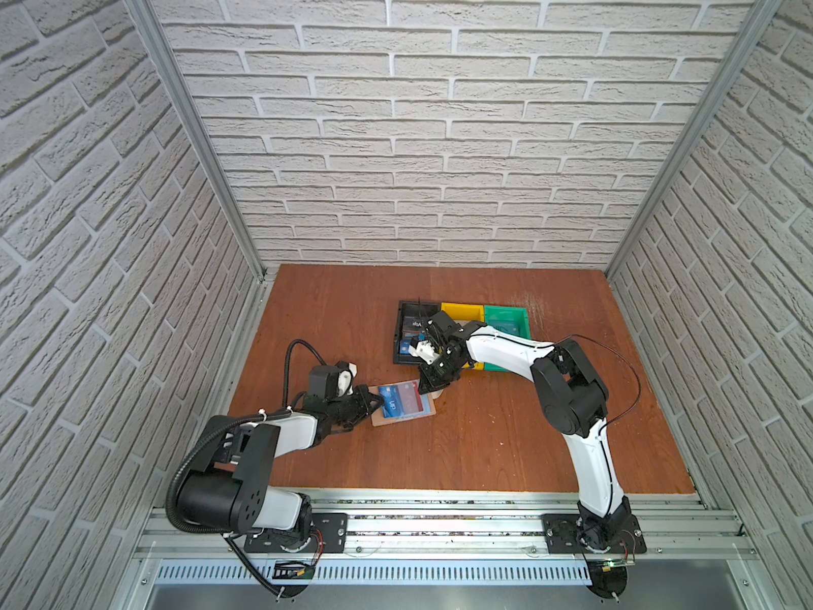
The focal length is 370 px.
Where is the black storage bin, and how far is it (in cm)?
(411, 316), 109.6 cm
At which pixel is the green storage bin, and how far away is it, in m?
(511, 319), 1.186 m
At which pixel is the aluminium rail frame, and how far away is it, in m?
(553, 537), 0.750 m
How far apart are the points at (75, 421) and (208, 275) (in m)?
0.466
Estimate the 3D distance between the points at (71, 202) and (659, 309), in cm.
131.5
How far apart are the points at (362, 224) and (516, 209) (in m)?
0.470
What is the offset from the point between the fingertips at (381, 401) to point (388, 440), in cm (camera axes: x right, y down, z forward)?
1.9, 8.5, -3.5
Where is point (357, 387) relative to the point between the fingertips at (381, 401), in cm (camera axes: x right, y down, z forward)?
-4.5, -5.4, -8.9
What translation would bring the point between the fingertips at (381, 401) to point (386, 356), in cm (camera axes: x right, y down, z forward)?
0.3, -9.9, 11.0
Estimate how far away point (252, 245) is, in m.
1.181
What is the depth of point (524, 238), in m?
1.192
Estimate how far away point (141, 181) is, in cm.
73.0
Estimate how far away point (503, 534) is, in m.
0.770
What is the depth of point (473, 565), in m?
0.727
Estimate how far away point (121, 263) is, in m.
0.680
